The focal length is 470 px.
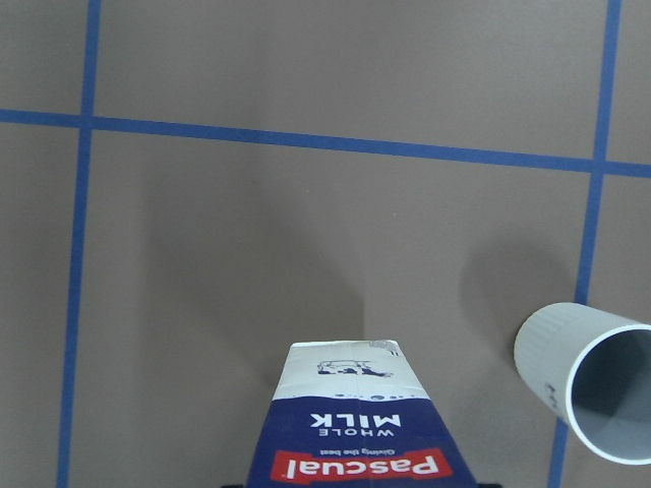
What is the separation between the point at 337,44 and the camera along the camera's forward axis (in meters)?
0.357

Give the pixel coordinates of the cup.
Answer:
[595,391]

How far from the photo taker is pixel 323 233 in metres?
0.368

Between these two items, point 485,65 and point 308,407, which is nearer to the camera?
point 308,407

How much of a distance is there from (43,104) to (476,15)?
1.113 ft

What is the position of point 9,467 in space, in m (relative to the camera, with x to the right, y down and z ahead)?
(-0.263, 0.184, 0.390)

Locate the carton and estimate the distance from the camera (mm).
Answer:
[356, 426], 194 mm

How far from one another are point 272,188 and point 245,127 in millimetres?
51

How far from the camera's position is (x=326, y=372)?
0.262 metres

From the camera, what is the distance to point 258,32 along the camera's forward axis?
358mm

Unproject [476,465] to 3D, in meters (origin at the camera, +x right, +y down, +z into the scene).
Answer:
(0.120, 0.174, 0.377)

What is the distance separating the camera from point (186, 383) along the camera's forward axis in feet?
1.246

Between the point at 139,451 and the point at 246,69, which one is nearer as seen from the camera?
the point at 246,69

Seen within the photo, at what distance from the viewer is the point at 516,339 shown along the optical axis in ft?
1.210

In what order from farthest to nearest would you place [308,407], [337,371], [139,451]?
[139,451], [337,371], [308,407]

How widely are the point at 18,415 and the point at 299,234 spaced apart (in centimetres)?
27.6

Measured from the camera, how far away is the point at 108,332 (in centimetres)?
37.9

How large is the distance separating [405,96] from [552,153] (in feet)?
0.394

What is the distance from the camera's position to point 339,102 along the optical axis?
14.18 inches
